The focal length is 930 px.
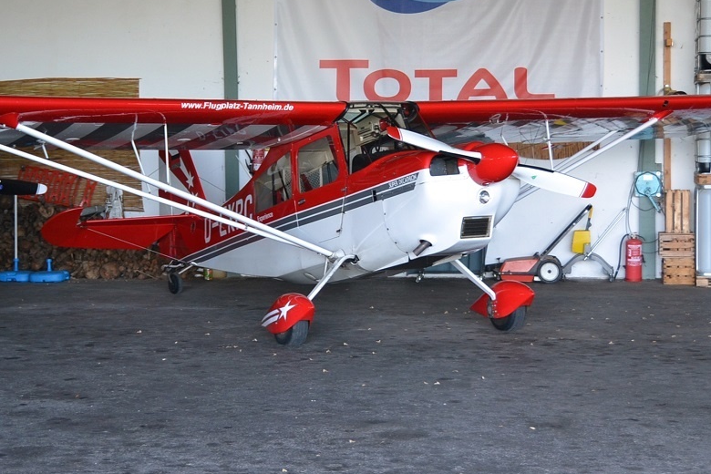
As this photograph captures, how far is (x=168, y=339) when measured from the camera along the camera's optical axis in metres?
7.09

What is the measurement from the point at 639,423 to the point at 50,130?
4.71 meters

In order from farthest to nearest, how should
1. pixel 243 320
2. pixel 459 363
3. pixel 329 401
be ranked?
1. pixel 243 320
2. pixel 459 363
3. pixel 329 401

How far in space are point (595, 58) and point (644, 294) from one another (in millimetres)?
2797

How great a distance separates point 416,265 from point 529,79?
4.38 meters

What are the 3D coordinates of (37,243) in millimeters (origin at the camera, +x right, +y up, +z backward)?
(-3898, -89, -11244)

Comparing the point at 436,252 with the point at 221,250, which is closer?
the point at 436,252

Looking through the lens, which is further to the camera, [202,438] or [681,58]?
[681,58]

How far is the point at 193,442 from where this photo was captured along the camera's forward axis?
437cm

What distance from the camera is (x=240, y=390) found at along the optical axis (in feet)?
17.9

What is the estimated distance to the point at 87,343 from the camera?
22.6 ft

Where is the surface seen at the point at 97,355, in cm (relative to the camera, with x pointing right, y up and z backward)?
(-180, -82, -645)

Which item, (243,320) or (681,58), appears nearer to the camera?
(243,320)

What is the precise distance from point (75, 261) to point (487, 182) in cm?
642

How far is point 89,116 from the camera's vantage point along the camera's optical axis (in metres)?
6.58

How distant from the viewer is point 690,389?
553 centimetres

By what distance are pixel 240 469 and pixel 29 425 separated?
1.32m

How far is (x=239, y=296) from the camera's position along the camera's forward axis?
9584 mm

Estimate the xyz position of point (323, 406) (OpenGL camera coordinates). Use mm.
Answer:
(-179, -917, -5127)

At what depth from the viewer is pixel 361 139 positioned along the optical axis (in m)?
7.25

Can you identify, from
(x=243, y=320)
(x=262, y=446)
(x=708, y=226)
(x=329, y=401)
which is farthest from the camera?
(x=708, y=226)

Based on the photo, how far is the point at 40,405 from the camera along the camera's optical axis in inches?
198

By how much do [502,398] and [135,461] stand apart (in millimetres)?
2177
